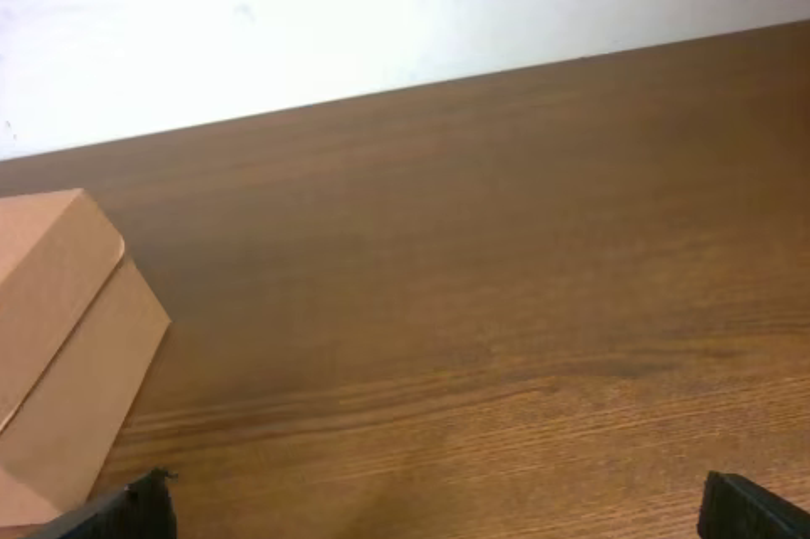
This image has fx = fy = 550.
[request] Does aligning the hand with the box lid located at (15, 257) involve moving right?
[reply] No
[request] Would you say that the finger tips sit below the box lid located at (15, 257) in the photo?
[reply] Yes.
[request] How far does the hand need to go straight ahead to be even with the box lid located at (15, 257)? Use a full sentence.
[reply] Along where the gripper points, the separation between its tips and the box lid located at (15, 257) is 15.1 cm.
